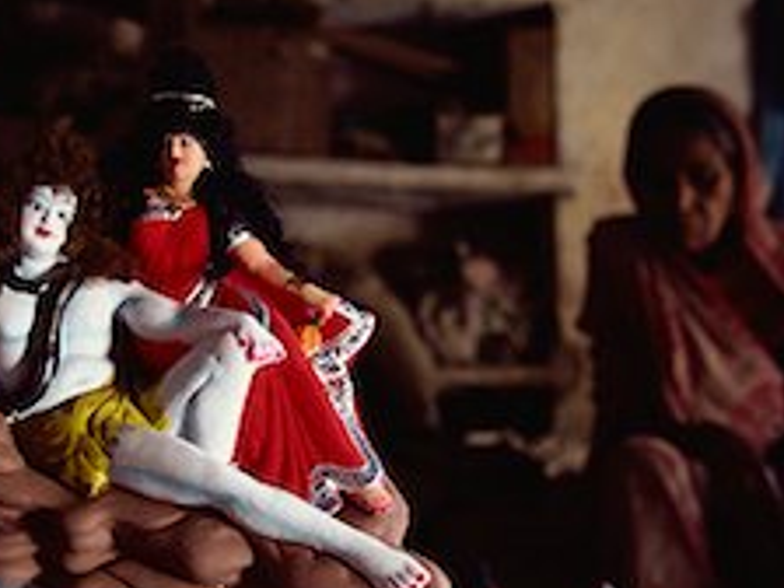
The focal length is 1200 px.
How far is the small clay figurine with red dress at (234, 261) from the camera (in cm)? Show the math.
Opposite edges: (153, 78), (386, 512)
Physical span ≈ 37.4 cm
Span in pixels = sqrt((386 - 153)^2 + (512 - 78)^2) = 493 px
Distance from the camera = focal length * physical span / span in pixels = 1200 * 37.4 / 493 = 91.0 cm
